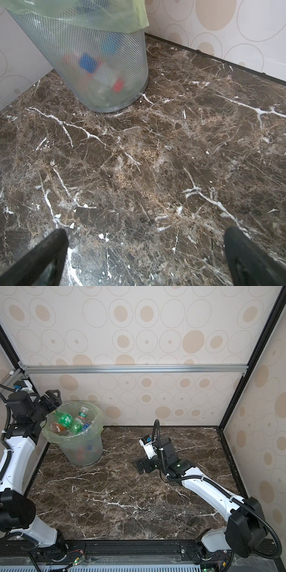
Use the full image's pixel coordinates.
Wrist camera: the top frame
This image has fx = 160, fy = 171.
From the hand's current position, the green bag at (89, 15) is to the left.
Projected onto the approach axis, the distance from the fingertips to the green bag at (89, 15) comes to 22 centimetres.
